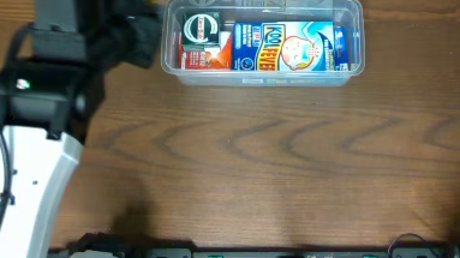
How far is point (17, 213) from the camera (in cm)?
42.5
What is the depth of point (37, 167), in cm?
43.9
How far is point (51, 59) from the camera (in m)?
0.509
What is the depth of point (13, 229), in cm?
42.1
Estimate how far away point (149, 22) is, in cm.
61.2
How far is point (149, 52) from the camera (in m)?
0.628
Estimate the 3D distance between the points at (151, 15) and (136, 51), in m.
0.046
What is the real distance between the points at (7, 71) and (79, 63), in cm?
6.3
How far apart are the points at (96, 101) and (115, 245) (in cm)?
27.5
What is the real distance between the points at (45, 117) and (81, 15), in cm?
10.3
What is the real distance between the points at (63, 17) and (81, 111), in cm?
8.7
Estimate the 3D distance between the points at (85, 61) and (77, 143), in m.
0.076
